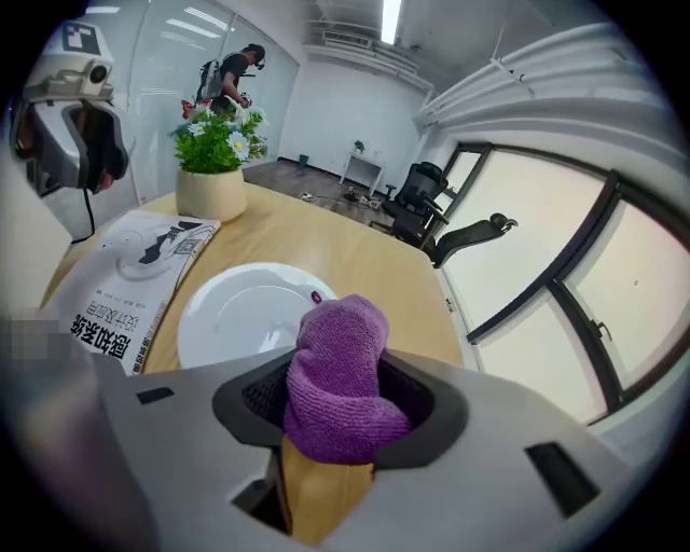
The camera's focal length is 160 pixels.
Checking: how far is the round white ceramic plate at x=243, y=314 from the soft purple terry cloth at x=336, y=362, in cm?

10.9

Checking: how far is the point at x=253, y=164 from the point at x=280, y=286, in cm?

391.6

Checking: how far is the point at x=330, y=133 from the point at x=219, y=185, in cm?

419.9

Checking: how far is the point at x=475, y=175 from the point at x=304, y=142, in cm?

361.6

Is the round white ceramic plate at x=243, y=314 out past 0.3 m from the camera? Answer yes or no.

no

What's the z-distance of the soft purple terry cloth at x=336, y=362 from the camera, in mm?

66

